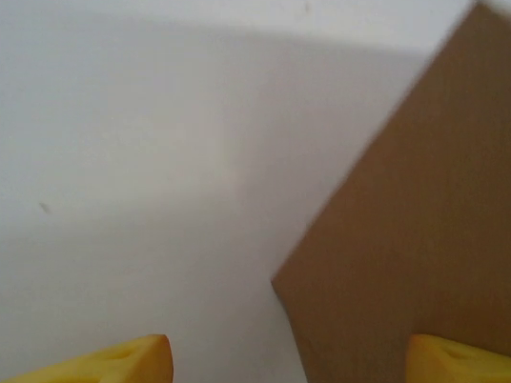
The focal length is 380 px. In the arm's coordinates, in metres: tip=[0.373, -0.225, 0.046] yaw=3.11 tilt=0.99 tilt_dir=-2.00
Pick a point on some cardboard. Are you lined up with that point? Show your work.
Cardboard: pixel (457, 232)
Spot straight below the gripper: (247, 358)
Error right in the picture ≈ 0.013 m
Error up in the picture ≈ 0.020 m
Picture right, in the arm's axes = (cos(yaw), sin(yaw)) = (cos(3.11), sin(3.11)) = (-1.000, 0.032)
Picture up, in the arm's axes = (-sin(yaw), cos(yaw)) = (-0.032, -1.000)
Move = error right · picture right + error up · picture up = 0.013 · (-1.000, 0.032) + 0.020 · (-0.032, -1.000) = (-0.014, -0.020) m
New position = tip + move = (0.373, -0.225) + (-0.014, -0.020) = (0.359, -0.245) m
Distance to move = √((-0.014)² + (-0.020)²) = 0.024 m
Lined up (within 0.02 m)? 0.024 ≥ 0.02, so no
